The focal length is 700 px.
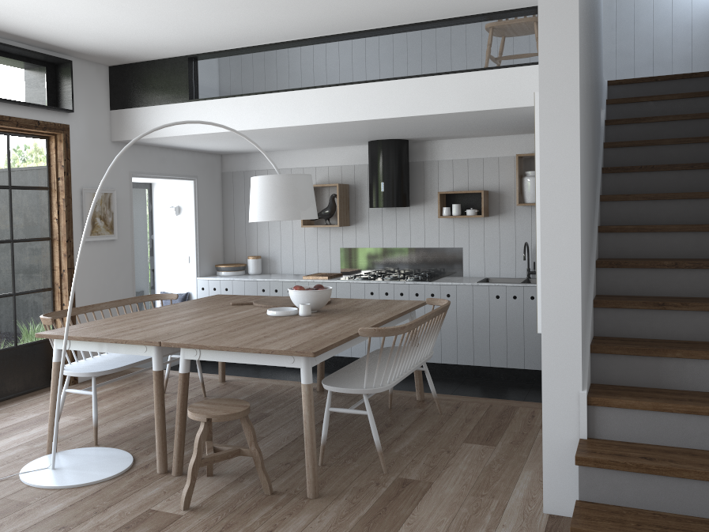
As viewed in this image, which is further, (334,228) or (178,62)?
(334,228)

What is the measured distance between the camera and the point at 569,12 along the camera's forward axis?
3.16m

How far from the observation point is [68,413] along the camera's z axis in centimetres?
512

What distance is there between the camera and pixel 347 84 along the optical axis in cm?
545

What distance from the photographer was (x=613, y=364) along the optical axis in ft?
11.5

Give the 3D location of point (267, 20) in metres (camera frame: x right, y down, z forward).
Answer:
(-0.64, -1.79, 4.98)

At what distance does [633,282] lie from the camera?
13.0ft

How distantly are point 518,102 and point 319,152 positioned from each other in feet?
10.1

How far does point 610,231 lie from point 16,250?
4465mm

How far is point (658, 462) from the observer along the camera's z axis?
117 inches

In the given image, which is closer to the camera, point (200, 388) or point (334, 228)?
point (200, 388)

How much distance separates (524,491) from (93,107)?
15.8 ft

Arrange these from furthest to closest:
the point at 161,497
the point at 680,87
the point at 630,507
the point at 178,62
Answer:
the point at 178,62
the point at 680,87
the point at 161,497
the point at 630,507

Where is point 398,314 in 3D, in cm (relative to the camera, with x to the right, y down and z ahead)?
(29, 32, 470)

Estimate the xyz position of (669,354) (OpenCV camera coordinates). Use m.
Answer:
(1.48, 0.41, 3.40)

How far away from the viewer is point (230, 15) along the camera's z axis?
15.8 feet

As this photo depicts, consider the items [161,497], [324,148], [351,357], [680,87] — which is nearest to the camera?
[161,497]

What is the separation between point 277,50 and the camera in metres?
5.74

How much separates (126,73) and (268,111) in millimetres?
1534

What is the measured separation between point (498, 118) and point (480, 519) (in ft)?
10.9

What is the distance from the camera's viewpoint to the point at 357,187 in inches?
296

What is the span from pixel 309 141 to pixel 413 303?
8.17 ft

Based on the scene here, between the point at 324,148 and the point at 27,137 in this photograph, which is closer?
the point at 27,137
